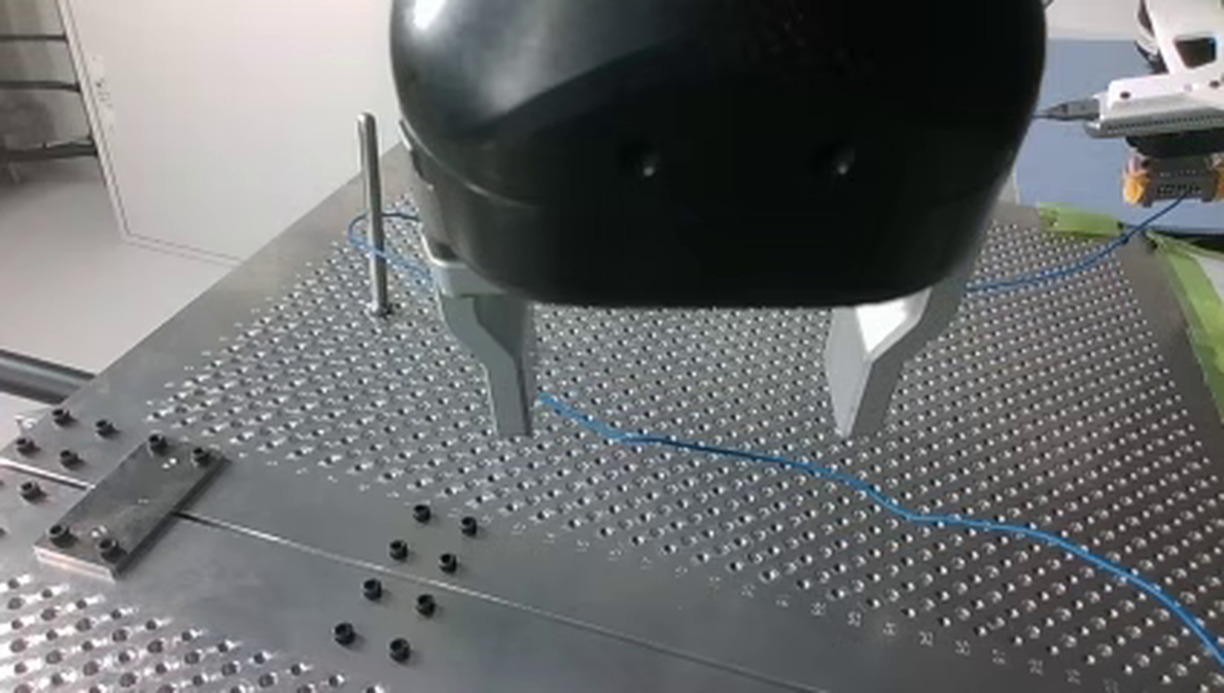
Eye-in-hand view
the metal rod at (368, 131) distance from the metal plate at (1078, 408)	22.5 in
